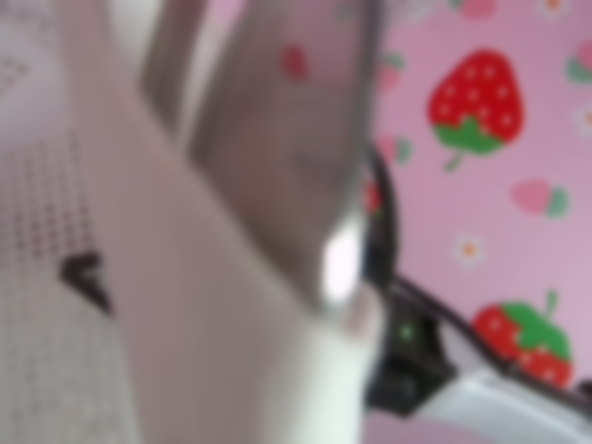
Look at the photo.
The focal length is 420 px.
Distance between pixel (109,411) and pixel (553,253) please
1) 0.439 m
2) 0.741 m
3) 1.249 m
2
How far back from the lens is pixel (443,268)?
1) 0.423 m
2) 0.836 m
2
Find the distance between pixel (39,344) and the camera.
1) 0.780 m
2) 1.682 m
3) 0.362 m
3
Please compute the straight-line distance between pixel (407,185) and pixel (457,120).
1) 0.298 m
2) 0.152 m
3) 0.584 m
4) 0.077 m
2
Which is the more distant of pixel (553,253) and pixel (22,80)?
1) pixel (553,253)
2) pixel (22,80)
1
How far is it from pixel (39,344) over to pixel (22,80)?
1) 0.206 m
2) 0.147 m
1
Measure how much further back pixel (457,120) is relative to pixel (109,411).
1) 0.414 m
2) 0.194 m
1
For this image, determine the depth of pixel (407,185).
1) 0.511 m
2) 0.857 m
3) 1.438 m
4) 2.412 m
2
